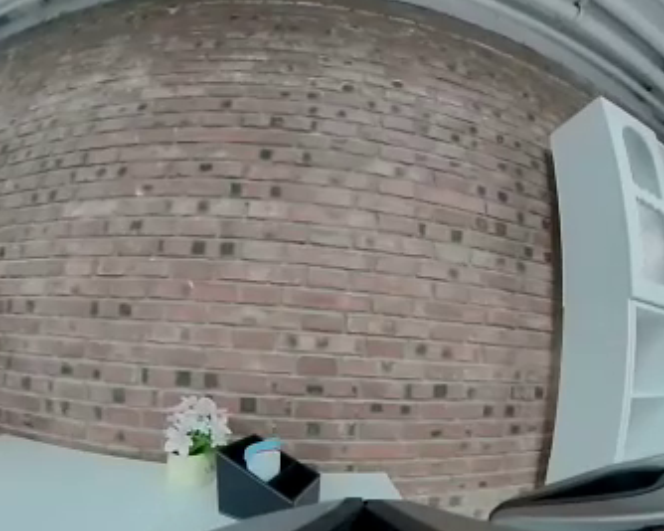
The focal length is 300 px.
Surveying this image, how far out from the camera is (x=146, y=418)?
0.653 metres

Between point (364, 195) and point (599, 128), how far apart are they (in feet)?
2.461

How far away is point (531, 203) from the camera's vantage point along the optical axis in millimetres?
942

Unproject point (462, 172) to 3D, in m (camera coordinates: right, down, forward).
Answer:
(0.401, -0.311, 0.931)

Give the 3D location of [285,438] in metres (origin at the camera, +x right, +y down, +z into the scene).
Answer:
(-0.128, 0.433, 0.675)

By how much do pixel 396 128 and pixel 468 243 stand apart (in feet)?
1.375

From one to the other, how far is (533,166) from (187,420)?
1.319 meters

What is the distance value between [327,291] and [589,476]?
0.712m

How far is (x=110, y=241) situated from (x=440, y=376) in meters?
0.995

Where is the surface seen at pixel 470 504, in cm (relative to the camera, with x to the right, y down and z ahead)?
(42.6, 70.5, 66.0)

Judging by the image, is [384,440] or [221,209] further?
[221,209]

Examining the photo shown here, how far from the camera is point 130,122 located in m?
0.869

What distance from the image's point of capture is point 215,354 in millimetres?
717

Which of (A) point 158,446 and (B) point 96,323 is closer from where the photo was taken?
(A) point 158,446

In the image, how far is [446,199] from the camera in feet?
2.943

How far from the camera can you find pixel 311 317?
765mm

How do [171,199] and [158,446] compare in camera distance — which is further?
[171,199]

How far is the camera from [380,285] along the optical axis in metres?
0.806

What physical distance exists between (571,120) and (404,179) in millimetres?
636

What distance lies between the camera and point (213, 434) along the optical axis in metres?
0.532

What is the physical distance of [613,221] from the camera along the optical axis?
655 millimetres
